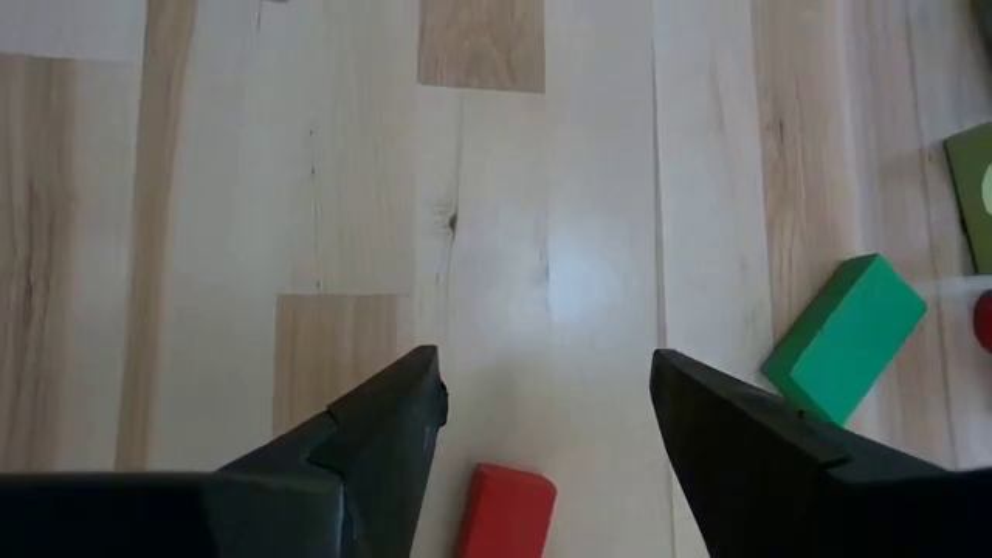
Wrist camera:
**Question:** Nudging the green block at pixel (845, 337) so it sits nearer the image's vertical centre line means moving it which way, right or left?
**Answer:** left

**Question:** With y growing downward, would a filter keeping objects whose y is greater than the y of the green block at pixel (845, 337) keep the small red block at pixel (504, 509)?
**Answer:** yes

**Question:** If the arm must grab whichever item is horizontally nearer the left edge of the image, which does it take, the green block at pixel (845, 337) or the small red block at pixel (504, 509)?
**Answer:** the small red block

